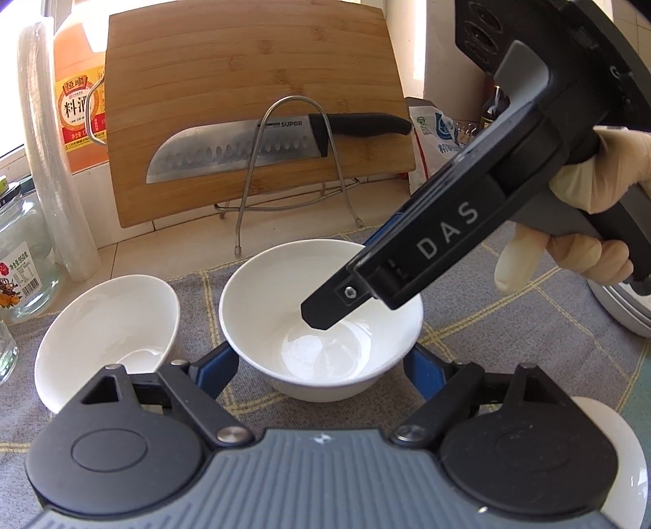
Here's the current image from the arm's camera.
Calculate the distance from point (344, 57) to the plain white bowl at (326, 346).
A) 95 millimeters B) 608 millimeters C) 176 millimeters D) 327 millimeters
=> D
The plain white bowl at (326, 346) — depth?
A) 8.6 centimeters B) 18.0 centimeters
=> B
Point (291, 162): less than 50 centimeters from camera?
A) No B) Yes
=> B
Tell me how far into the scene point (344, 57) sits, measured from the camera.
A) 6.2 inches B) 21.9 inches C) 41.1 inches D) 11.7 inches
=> D
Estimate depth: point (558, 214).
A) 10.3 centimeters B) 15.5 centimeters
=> A
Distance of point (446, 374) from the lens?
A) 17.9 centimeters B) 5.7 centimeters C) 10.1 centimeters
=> C
